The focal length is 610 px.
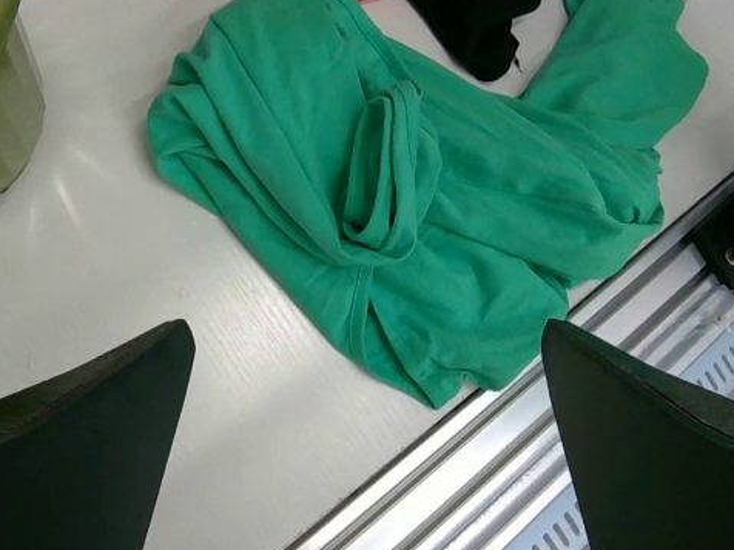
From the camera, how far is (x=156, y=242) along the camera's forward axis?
1.198 feet

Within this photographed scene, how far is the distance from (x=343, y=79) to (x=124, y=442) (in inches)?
11.30

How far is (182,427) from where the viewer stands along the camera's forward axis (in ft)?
1.161

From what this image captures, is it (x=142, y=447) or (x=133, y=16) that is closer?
(x=142, y=447)

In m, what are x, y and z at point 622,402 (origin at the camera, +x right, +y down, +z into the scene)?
(0.043, 0.022, 0.103)

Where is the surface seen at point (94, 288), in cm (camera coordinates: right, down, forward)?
(-15.8, 0.8, 35.1)

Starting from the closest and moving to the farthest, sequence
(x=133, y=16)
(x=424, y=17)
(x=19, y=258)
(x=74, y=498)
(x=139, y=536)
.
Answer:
1. (x=74, y=498)
2. (x=139, y=536)
3. (x=19, y=258)
4. (x=133, y=16)
5. (x=424, y=17)

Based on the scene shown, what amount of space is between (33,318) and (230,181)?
0.442ft

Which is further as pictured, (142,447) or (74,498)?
(142,447)

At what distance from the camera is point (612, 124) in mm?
437

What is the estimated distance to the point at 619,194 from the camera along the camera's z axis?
1.300 feet

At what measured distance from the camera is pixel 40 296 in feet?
1.123

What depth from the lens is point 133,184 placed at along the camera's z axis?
366 mm

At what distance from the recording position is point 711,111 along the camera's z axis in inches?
20.23

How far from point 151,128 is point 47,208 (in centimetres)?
7.7

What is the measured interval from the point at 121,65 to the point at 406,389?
27.3cm

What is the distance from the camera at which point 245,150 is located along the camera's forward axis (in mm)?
341
